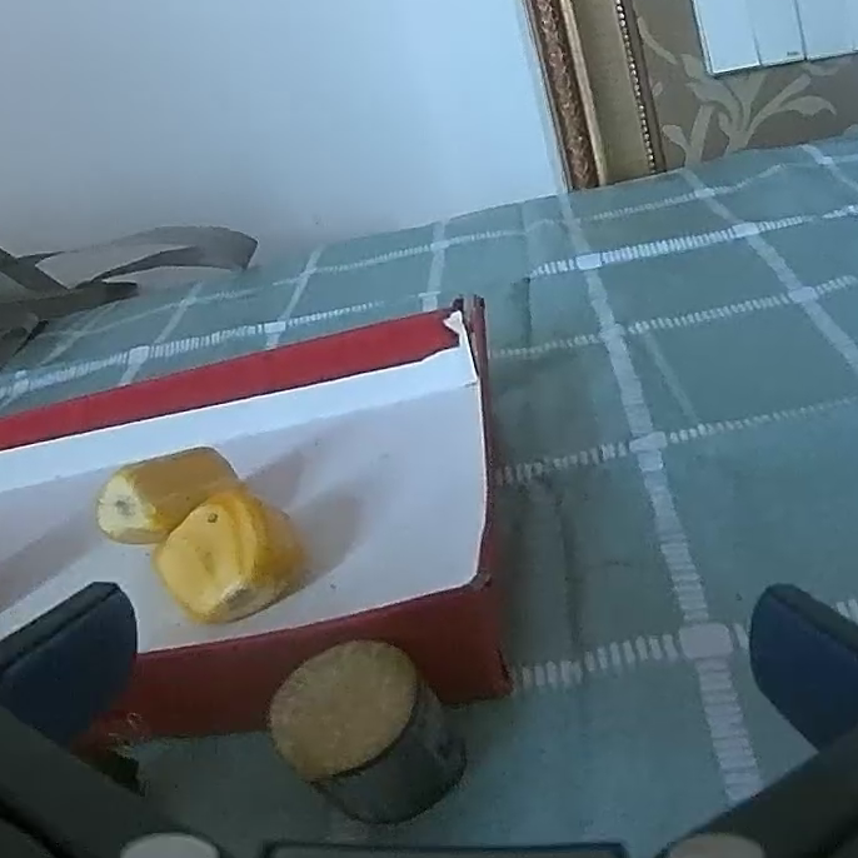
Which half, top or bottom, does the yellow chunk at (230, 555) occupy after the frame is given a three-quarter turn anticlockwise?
Top.

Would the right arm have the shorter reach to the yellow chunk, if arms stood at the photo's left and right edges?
No.

